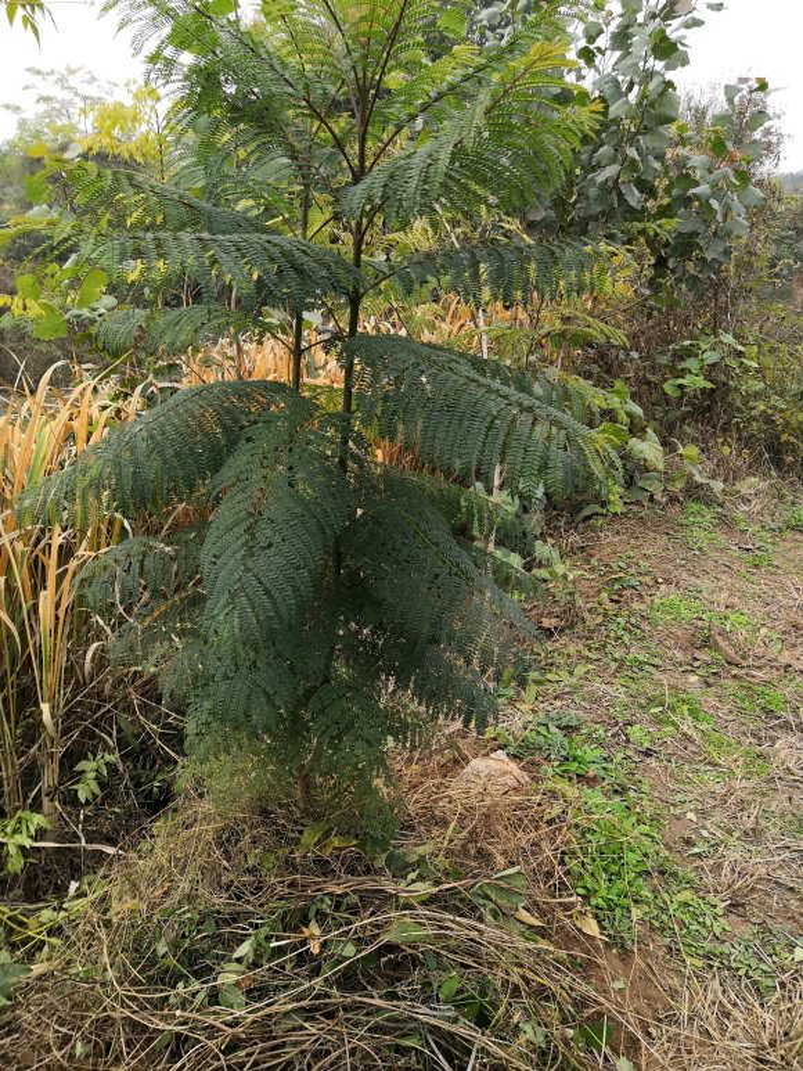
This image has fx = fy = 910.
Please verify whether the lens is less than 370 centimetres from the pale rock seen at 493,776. yes
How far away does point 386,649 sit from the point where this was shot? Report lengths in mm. 1449
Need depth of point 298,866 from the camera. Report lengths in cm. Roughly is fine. 169
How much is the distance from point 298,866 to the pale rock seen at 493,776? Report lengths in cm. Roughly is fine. 52
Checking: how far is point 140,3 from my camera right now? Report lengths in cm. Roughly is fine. 121
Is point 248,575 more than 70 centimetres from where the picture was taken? yes
